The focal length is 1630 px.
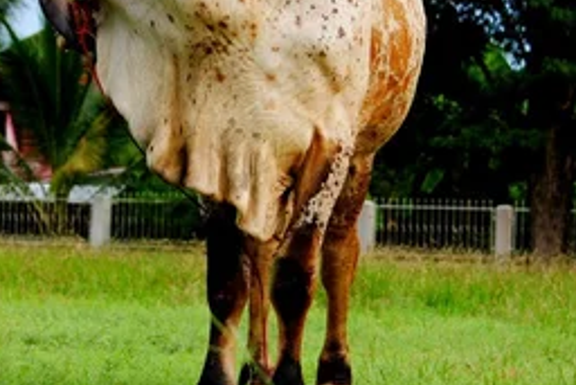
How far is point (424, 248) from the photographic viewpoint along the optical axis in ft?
75.3

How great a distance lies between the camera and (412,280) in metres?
12.8

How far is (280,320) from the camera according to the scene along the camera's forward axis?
568cm

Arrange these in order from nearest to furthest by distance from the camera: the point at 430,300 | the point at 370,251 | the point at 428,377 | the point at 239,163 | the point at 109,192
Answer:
the point at 239,163 → the point at 428,377 → the point at 430,300 → the point at 370,251 → the point at 109,192

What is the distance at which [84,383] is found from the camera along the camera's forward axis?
6894 mm

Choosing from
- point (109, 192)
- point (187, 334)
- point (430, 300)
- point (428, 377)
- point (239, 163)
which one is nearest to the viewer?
point (239, 163)

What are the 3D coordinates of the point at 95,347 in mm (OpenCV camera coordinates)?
(-1026, 830, 8667)

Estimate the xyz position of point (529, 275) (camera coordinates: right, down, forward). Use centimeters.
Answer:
(206, 71, 1420)

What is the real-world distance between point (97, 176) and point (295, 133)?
21.1 meters

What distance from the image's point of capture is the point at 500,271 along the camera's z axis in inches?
591

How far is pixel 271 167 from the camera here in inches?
213

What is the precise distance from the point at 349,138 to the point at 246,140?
407mm

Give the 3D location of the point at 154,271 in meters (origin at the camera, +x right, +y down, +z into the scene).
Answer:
(-1.10, 0.65, 13.44)

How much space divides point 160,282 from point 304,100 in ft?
24.5

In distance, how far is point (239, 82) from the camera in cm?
539

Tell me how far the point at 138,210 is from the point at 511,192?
5.93 meters

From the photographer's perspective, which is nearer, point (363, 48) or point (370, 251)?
point (363, 48)

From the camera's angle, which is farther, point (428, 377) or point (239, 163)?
point (428, 377)

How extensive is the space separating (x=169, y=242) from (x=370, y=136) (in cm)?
1659

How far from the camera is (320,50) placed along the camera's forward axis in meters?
5.42

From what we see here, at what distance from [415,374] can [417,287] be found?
4799mm

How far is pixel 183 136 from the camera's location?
5.49 m

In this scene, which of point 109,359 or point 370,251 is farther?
point 370,251
